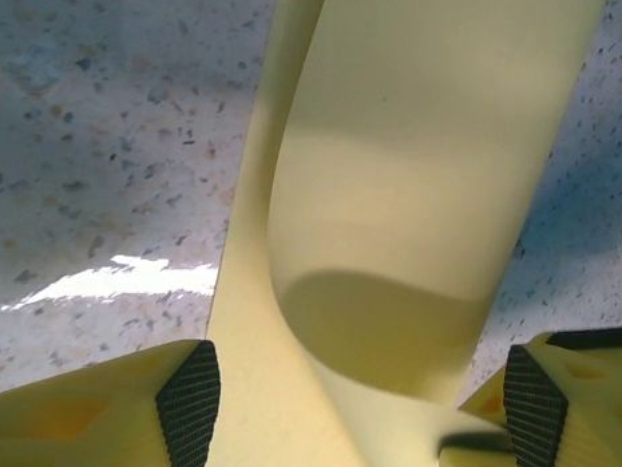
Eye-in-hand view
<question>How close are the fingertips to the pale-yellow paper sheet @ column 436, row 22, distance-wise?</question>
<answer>about 8.5 cm</answer>
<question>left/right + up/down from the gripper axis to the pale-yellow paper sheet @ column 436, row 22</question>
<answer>1.8 cm right / 4.7 cm up</answer>
